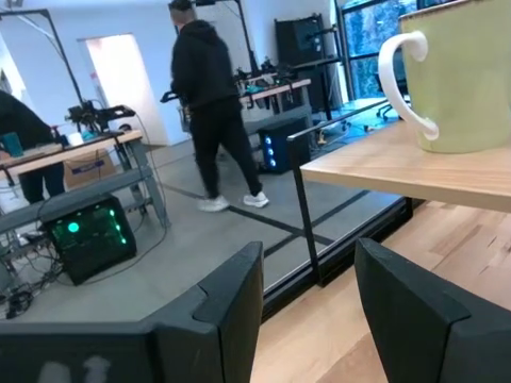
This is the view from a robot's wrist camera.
**Question:** Suppose the mug at pixel (460,37) moved straight down the image without any sideways drift. Would it end up in the right half of the frame?
**Answer:** yes

**Question:** If I pad the canvas so the handle at pixel (413,40) ends up centred, which side needs no padding, left or right?
**Answer:** left

**Question:** Which vertical edge of the picture, right or left, is nearest to the mug at pixel (460,37)?
**Answer:** right

